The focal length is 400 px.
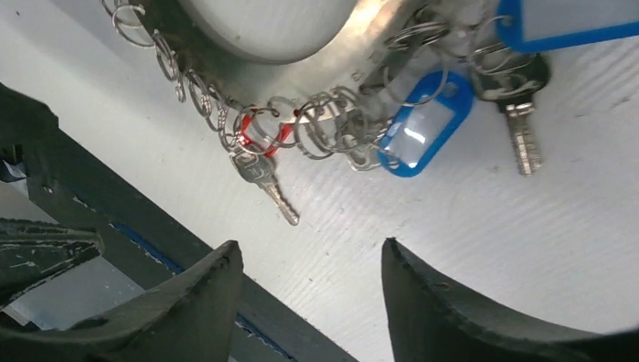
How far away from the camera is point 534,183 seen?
152mm

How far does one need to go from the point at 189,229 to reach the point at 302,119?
0.446 ft

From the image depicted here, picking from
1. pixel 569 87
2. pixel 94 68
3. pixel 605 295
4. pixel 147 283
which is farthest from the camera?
pixel 147 283

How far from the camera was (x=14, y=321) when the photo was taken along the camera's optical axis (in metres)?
0.66

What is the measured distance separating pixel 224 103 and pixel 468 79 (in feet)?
0.36

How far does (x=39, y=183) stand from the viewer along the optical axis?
323 mm

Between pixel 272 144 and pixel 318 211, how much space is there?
0.139 ft

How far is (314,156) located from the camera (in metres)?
0.19

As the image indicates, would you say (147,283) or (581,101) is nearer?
(581,101)

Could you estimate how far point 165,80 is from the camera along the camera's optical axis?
8.02 inches

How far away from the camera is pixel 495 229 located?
0.556 ft

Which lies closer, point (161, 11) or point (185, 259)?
point (161, 11)

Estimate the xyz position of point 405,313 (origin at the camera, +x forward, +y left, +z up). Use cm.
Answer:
(10.7, -2.4, -3.6)

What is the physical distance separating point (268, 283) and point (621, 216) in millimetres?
197

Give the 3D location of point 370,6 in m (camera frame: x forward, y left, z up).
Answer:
(0.142, -0.018, 0.061)

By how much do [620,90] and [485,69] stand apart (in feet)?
0.13

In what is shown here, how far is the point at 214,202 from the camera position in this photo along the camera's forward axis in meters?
0.24

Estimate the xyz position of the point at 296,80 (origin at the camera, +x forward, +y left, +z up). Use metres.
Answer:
(0.170, 0.010, 0.042)

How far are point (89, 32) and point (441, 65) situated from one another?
0.18m

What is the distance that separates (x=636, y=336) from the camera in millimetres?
36

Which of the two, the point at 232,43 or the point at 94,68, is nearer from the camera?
the point at 232,43

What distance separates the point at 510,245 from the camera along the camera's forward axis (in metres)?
0.17

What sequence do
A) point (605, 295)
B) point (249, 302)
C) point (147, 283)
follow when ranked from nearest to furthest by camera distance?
1. point (605, 295)
2. point (249, 302)
3. point (147, 283)
